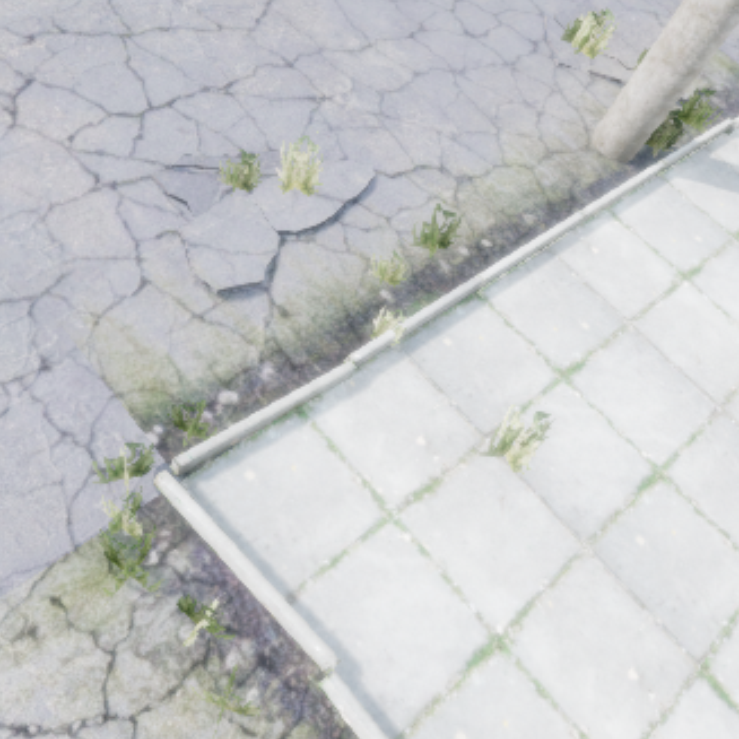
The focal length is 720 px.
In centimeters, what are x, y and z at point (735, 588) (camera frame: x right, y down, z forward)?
(257, 156, 536)

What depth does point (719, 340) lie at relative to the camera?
674cm

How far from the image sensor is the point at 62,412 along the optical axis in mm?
4523

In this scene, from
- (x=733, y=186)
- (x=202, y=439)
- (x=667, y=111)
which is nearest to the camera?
(x=202, y=439)

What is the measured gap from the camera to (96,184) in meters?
5.61

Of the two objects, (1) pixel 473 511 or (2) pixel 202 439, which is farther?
(1) pixel 473 511

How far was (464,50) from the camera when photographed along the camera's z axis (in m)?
8.10

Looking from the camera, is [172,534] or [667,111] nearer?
[172,534]

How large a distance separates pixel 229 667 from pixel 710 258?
5928mm

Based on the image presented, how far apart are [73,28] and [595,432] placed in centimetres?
581

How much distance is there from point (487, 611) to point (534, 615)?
1.08ft

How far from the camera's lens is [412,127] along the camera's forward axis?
23.4 ft

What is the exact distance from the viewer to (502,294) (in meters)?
6.26

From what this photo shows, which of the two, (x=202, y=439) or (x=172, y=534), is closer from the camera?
(x=172, y=534)

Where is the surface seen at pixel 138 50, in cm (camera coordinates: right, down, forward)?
(-216, -296, 659)

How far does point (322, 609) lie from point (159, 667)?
1009 millimetres

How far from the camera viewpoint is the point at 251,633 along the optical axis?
417cm

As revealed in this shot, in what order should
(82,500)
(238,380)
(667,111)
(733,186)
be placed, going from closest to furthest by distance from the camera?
(82,500)
(238,380)
(667,111)
(733,186)

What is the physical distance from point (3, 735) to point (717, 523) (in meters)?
4.97

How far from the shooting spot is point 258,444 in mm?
4832

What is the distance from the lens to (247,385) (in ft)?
16.6

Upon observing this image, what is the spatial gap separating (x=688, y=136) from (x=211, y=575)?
7.19 m

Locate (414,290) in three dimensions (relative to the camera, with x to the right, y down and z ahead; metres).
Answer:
(0.35, -0.64, 5.99)
